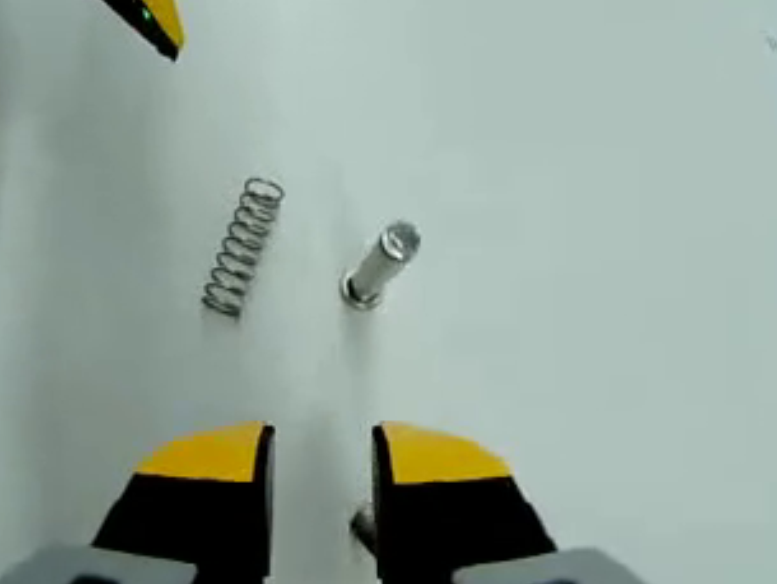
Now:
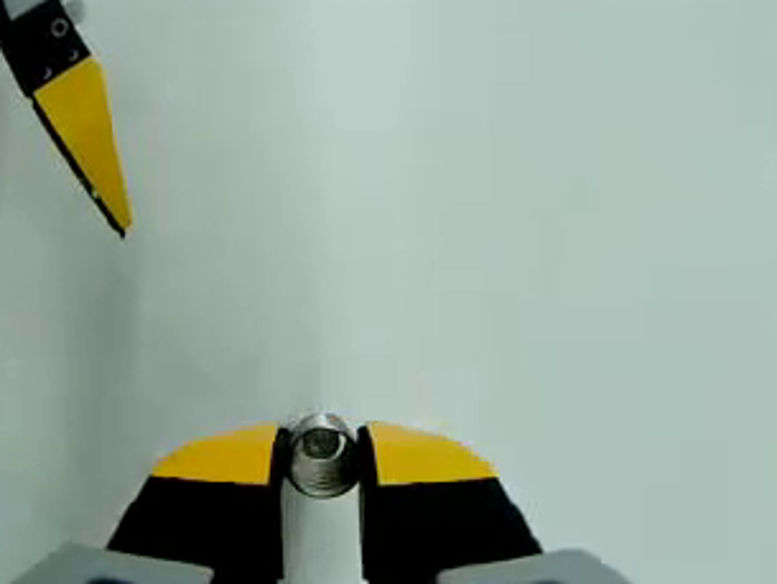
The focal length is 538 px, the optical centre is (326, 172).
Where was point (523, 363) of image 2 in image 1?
[551, 194]
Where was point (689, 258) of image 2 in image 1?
[674, 99]
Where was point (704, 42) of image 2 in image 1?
out of view
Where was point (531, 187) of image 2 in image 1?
[520, 43]
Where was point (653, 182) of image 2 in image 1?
[627, 36]
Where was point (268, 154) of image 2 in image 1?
[274, 34]
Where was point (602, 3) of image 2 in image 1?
out of view
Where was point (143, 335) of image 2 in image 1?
[182, 216]
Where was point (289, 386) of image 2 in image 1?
[339, 240]
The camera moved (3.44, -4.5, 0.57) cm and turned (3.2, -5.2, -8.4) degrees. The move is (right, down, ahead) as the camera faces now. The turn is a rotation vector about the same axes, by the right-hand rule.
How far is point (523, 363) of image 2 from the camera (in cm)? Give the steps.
In image 1: (551, 194)
Lens distortion: too large to triangulate
Depth ≈ 21.7 cm
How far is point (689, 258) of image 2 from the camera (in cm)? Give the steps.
In image 1: (674, 99)
Lens distortion: too large to triangulate
Depth ≈ 25.1 cm
